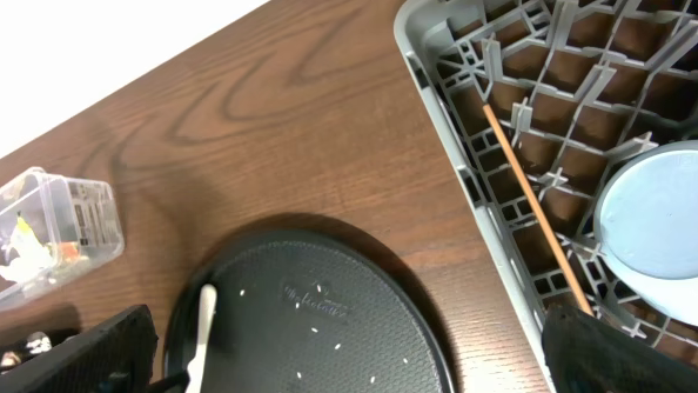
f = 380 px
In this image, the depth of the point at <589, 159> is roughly 31.6 cm.
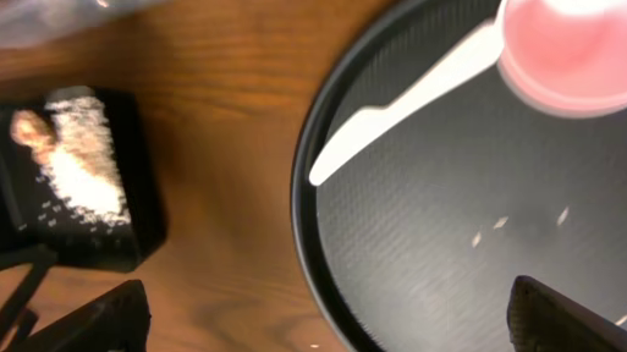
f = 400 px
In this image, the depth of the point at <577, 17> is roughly 23.0 cm.
